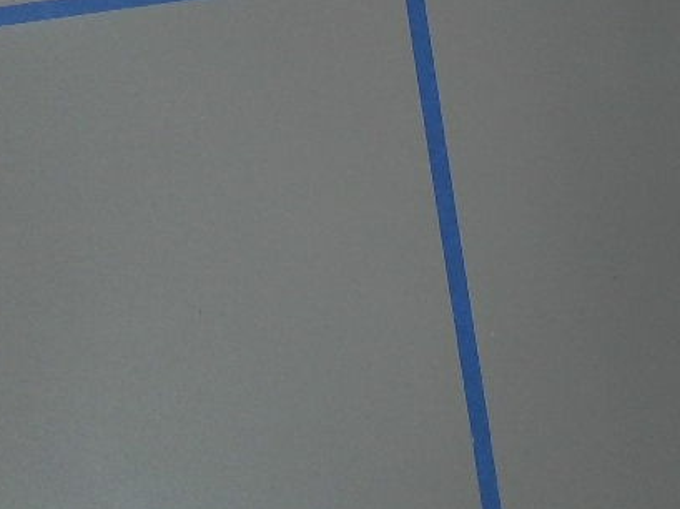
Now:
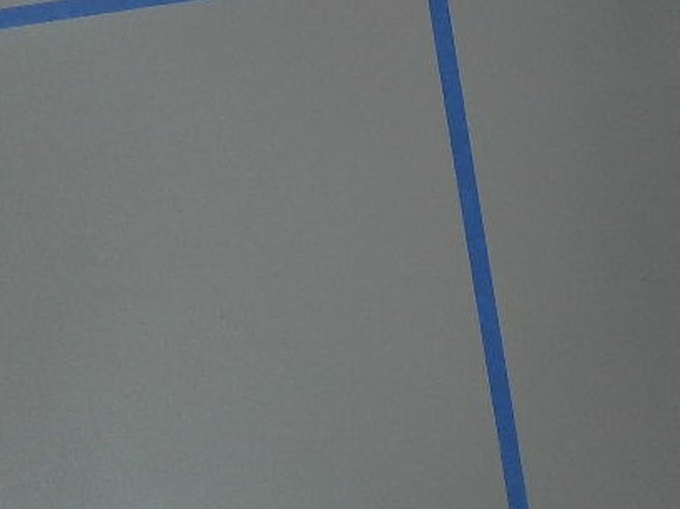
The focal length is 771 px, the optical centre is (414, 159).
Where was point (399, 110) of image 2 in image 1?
[377, 111]
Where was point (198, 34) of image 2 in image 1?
[180, 34]
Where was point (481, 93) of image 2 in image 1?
[457, 95]
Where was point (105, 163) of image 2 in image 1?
[88, 161]
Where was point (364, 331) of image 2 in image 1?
[341, 327]
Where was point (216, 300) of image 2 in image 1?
[196, 295]
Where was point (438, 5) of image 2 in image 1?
[415, 8]
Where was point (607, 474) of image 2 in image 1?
[578, 468]
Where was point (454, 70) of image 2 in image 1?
[431, 72]
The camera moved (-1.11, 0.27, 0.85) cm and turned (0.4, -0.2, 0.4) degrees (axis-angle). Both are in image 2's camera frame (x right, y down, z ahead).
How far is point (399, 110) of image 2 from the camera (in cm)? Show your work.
In image 1: (377, 111)
Lens distortion: small
Without the rotation = (377, 111) rotated by (-0.4, 0.2, -0.4) degrees = (379, 117)
Shift in x = 379 - 399 = -20 px
Pixels from centre = 379 - 414 = -35 px
Depth = (focal length · move right - pixels from centre · move ahead) / shift = (771 · (-1.11) - (-35) · 0.85) / (-20) = (-855.81 - (-29.75)) / (-20) = -826.06 / (-20) = 41.3 cm
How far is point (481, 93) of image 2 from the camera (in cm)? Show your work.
In image 1: (457, 95)
Lens distortion: small
Without the rotation = (457, 95) rotated by (-0.4, 0.2, -0.4) degrees = (459, 100)
Shift in x = 459 - 481 = -22 px
Pixels from centre = 459 - 414 = 45 px
Depth = (focal length · move right - pixels from centre · move ahead) / shift = (771 · (-1.11) - 45 · 0.85) / (-22) = (-855.81 - 38.25) / (-22) = -894.06 / (-22) = 40.6 cm
